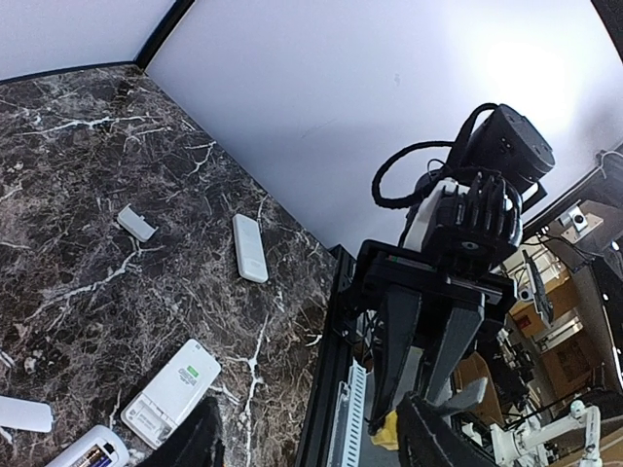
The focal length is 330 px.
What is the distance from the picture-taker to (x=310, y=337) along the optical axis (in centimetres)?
56.6

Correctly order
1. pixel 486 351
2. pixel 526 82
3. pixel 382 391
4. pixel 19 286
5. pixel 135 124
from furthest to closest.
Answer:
1. pixel 486 351
2. pixel 526 82
3. pixel 135 124
4. pixel 19 286
5. pixel 382 391

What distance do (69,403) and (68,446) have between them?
0.140 feet

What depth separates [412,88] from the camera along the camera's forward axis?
2.194 feet

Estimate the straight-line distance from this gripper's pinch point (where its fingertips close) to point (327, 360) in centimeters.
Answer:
50.3

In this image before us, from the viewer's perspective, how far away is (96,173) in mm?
423

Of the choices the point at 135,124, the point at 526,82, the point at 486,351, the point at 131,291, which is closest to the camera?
the point at 131,291

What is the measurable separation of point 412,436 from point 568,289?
656.4cm

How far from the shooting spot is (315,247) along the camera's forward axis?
30.65 inches

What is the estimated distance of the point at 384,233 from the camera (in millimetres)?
841

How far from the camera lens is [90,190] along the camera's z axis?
397 mm

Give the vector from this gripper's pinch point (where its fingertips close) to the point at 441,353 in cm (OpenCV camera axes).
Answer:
(6.9, 0.7, 6.2)

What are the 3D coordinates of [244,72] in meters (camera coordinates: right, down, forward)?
(-0.139, -0.386, 0.723)

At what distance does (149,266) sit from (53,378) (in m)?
0.203

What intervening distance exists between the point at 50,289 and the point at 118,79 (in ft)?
1.672

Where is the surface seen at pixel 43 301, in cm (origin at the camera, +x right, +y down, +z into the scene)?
(-27.1, 6.9, 27.1)

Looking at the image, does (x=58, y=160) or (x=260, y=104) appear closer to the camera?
(x=58, y=160)

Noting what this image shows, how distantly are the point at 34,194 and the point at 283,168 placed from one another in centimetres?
58.0

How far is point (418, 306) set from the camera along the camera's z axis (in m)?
0.168

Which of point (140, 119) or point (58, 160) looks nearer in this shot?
point (58, 160)

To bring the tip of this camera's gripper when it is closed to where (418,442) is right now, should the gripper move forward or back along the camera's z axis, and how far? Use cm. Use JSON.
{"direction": "back", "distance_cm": 2.9}

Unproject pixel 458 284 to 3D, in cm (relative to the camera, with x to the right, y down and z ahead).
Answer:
(9.0, 2.9, 17.7)

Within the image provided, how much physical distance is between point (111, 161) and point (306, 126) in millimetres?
451

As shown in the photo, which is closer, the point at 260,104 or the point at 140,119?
the point at 140,119

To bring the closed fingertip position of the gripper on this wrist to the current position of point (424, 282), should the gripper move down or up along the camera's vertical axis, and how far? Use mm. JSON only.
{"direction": "up", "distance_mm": 28}

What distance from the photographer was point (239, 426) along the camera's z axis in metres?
0.360

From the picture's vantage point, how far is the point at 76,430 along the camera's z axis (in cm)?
22.3
